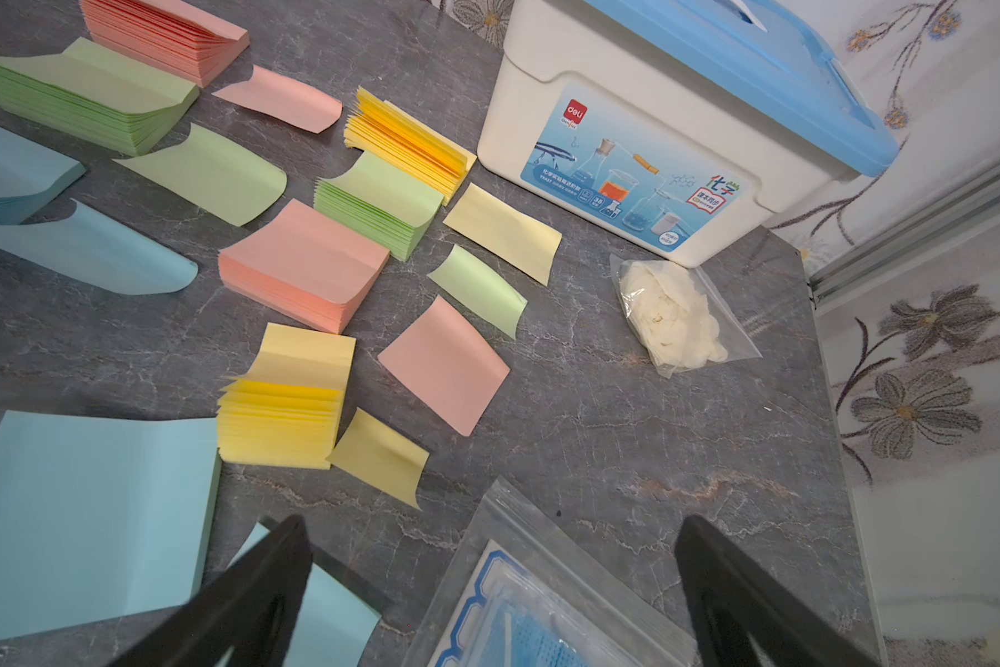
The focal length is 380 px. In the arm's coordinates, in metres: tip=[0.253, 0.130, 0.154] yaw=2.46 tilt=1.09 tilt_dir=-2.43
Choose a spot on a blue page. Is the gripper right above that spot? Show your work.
Blue page: at (80, 533)
Where the gripper would land: (407, 571)
Gap right in the picture: about -0.146 m
Gap up in the picture: about 0.009 m
Picture right, in the arm's axes = (cos(yaw), sin(yaw)) = (cos(2.46), sin(2.46)) = (-0.777, 0.630)
Picture up, in the arm's axes = (-sin(yaw), cos(yaw)) = (-0.630, -0.777)
Move = gap right * picture right + gap up * picture up = -0.146 * (-0.777, 0.630) + 0.009 * (-0.630, -0.777) = (0.108, -0.099) m
New position = tip + move = (0.253, 0.130) + (0.108, -0.099) = (0.361, 0.031) m
Length of the move = sqrt(0.108^2 + (-0.099)^2) = 0.147 m
Lined up (within 0.02 m)? 0.147 >= 0.02, so no
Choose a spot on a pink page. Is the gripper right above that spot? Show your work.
Pink page: at (439, 357)
Where the gripper would land: (407, 571)
Gap right in the picture: about 0.005 m
Gap up in the picture: about 0.124 m
Picture right, in the arm's axes = (cos(yaw), sin(yaw)) = (cos(2.46), sin(2.46)) = (-0.777, 0.630)
Picture up, in the arm's axes = (-sin(yaw), cos(yaw)) = (-0.630, -0.777)
Move = gap right * picture right + gap up * picture up = 0.005 * (-0.777, 0.630) + 0.124 * (-0.630, -0.777) = (-0.082, -0.093) m
New position = tip + move = (0.253, 0.130) + (-0.082, -0.093) = (0.171, 0.037) m
Length of the move = sqrt((-0.082)^2 + (-0.093)^2) = 0.124 m
Lined up (within 0.02 m)? 0.124 >= 0.02, so no
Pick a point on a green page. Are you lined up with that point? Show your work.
Green page: at (473, 283)
Where the gripper would land: (407, 571)
Gap right in the picture: about 0.028 m
Gap up in the picture: about 0.194 m
Picture right, in the arm's axes = (cos(yaw), sin(yaw)) = (cos(2.46), sin(2.46)) = (-0.777, 0.630)
Picture up, in the arm's axes = (-sin(yaw), cos(yaw)) = (-0.630, -0.777)
Move = gap right * picture right + gap up * picture up = 0.028 * (-0.777, 0.630) + 0.194 * (-0.630, -0.777) = (-0.144, -0.133) m
New position = tip + move = (0.253, 0.130) + (-0.144, -0.133) = (0.109, -0.003) m
Length of the move = sqrt((-0.144)^2 + (-0.133)^2) = 0.196 m
Lined up (within 0.02 m)? 0.196 >= 0.02, so no
